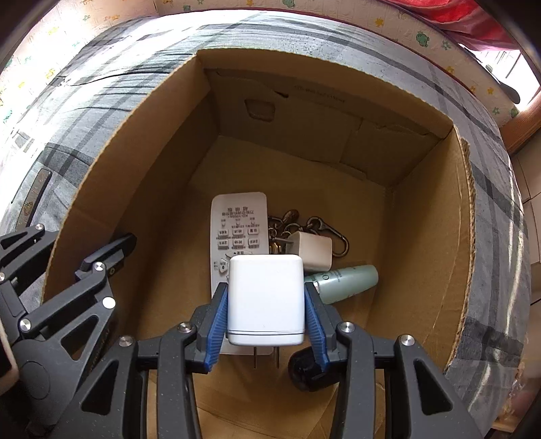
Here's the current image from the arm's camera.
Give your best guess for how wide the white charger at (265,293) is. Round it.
0.04 metres
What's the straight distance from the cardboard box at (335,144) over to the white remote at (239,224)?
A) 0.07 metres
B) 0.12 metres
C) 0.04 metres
B)
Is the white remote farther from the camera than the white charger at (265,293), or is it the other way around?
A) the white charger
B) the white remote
B)
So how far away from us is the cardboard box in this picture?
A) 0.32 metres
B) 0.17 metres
B)
